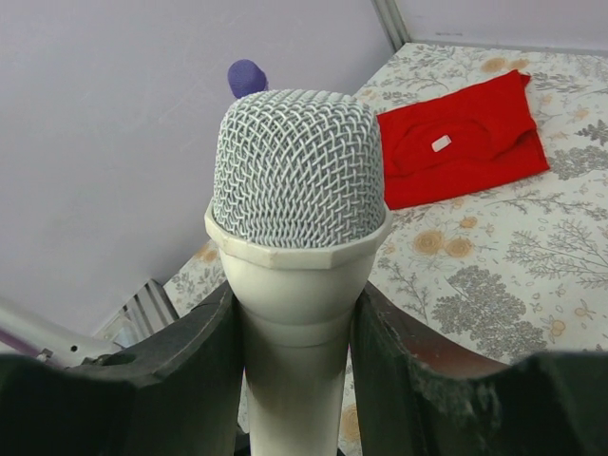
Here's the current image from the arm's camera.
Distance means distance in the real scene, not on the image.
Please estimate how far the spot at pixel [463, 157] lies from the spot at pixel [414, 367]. 553 millimeters
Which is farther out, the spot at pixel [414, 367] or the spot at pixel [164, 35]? the spot at pixel [164, 35]
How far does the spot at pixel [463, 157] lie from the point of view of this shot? 568 millimeters
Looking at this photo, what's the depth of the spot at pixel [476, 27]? 728 millimeters
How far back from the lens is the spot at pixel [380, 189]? 104 millimeters
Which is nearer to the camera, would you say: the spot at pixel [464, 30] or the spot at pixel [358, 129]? the spot at pixel [358, 129]
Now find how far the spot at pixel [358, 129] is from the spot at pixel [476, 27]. 772 millimeters
